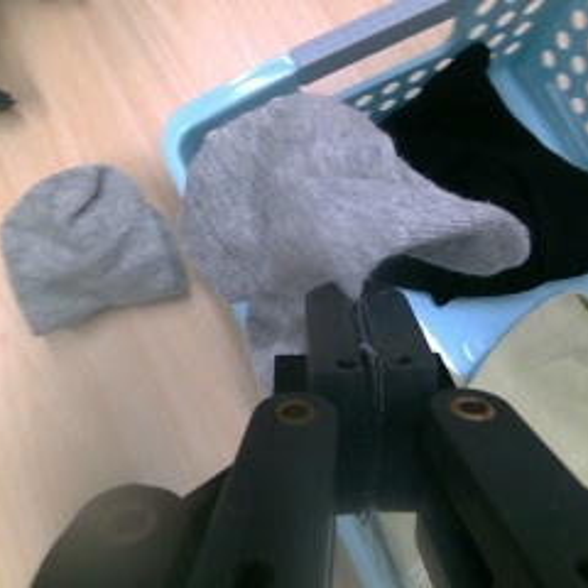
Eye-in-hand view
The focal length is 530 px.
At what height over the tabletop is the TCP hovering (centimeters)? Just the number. 17.1
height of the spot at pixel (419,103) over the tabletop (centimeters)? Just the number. 1.8
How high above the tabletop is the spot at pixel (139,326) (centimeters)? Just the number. 0.0
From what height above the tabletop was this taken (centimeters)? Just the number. 28.3
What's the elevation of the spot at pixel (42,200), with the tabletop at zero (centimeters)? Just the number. 2.5
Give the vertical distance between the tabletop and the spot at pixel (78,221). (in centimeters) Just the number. 2.0
